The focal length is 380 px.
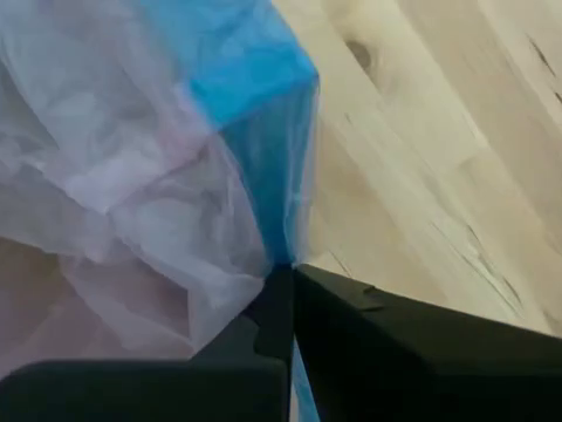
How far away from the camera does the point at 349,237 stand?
0.309 meters

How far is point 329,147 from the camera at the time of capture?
299 mm

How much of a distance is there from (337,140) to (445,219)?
105 millimetres

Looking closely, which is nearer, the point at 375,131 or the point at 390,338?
the point at 390,338

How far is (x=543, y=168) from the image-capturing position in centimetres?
29.6

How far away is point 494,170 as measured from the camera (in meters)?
0.297

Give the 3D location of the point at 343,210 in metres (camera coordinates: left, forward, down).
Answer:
(-0.049, 0.306, 0.000)

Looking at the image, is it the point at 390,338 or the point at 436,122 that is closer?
the point at 390,338

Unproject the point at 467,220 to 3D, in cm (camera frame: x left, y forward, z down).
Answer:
(-14.4, 30.4, 0.8)

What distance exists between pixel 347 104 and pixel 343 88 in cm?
1.3

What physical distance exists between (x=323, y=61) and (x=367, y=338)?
0.263 m

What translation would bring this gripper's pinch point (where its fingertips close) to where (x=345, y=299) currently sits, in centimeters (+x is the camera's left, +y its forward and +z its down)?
(-1.0, -3.2, -0.1)

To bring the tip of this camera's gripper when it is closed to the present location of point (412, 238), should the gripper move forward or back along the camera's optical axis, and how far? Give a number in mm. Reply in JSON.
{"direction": "forward", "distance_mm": 198}

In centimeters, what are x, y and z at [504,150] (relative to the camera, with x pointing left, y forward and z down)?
(-16.7, 29.5, -4.5)

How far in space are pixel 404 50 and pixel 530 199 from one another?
0.148 metres

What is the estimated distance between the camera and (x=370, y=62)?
0.947 feet

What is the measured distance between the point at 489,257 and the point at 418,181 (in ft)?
0.272

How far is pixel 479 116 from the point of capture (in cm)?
29.2

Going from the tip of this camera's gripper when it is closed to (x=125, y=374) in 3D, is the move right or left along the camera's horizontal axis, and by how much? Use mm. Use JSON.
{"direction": "left", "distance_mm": 17}

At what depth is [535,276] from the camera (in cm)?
30.8

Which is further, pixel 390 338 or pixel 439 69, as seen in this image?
pixel 439 69

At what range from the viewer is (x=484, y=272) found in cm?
30.9

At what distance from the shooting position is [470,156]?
0.296 meters

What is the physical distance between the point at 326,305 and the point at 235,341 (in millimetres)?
22

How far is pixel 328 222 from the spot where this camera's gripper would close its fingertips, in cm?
20.2
